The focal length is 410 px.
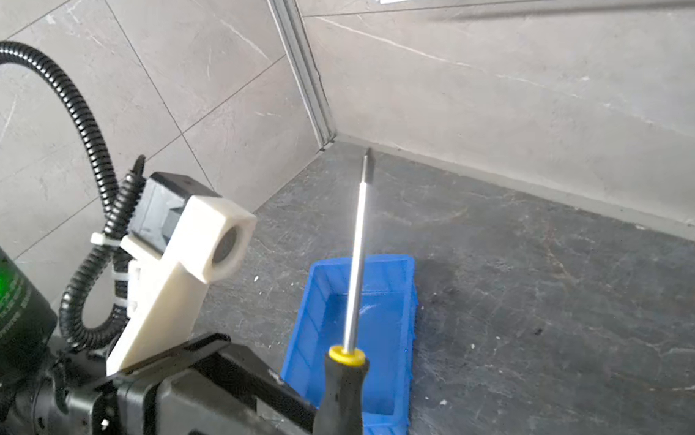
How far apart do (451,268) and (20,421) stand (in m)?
0.487

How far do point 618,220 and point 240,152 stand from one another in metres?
0.614

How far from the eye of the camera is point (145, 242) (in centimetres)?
16.4

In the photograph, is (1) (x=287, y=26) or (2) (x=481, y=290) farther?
(1) (x=287, y=26)

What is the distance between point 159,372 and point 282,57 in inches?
30.30

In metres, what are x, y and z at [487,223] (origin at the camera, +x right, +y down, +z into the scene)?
(0.179, 0.010, 0.598)

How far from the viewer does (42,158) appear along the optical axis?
589 millimetres

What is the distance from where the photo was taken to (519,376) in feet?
1.454

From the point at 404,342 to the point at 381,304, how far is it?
103 millimetres

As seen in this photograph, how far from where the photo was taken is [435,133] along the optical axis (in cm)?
72.8

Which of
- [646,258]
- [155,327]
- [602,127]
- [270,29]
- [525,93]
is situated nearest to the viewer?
[155,327]

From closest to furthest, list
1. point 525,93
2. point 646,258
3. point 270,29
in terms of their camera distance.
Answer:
point 646,258 → point 525,93 → point 270,29

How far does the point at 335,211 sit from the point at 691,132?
0.433m

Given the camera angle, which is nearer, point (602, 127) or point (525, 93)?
point (602, 127)

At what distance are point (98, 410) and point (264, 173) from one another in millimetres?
762

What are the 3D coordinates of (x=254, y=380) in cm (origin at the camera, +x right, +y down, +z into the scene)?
(-4.7, 7.6, 19.5)

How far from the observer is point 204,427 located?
5.84 inches

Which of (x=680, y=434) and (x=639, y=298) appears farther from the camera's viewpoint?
(x=639, y=298)

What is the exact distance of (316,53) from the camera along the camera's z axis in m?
0.837

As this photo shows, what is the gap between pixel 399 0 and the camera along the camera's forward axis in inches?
18.25

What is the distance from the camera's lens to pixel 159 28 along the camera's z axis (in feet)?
2.188

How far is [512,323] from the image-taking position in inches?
19.17

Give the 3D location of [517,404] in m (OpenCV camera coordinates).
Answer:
(0.156, 0.168, 0.425)
